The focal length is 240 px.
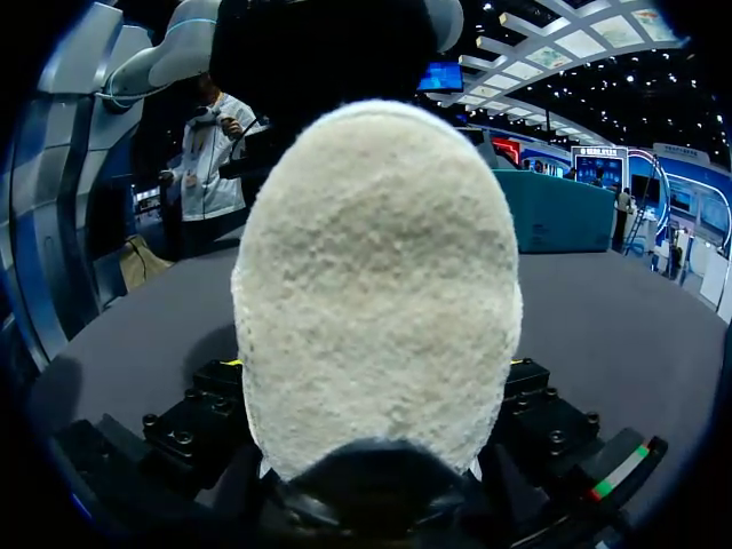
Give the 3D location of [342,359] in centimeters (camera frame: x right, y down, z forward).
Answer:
(-0.6, 1.9, 4.6)

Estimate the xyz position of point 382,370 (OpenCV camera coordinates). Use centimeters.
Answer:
(0.2, 2.1, 4.6)

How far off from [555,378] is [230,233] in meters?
0.664

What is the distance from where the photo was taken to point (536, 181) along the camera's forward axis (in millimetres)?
309

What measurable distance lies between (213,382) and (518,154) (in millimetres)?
6239

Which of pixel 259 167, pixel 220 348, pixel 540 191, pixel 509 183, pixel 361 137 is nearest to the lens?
pixel 361 137

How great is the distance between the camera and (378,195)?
0.045 metres

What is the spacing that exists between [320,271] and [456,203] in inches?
1.20

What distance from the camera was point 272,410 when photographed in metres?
0.048

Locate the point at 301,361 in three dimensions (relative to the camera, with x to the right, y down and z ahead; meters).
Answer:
(-0.015, 0.021, 0.047)

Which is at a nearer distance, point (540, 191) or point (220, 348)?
point (220, 348)

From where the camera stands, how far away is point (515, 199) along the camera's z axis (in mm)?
364

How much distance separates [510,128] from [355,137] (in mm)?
7004

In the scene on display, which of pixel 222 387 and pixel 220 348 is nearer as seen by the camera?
pixel 222 387

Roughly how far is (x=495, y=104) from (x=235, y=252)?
6.670 m

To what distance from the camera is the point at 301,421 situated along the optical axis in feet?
0.151

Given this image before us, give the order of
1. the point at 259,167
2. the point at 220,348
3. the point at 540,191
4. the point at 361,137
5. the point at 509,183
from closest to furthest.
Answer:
1. the point at 361,137
2. the point at 259,167
3. the point at 220,348
4. the point at 540,191
5. the point at 509,183

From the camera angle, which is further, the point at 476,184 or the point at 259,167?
the point at 259,167

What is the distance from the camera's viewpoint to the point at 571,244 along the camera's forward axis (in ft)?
1.146

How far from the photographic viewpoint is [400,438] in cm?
4.5

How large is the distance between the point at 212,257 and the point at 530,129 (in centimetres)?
728.8

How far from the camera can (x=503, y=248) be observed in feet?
0.161

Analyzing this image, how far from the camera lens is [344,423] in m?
0.045
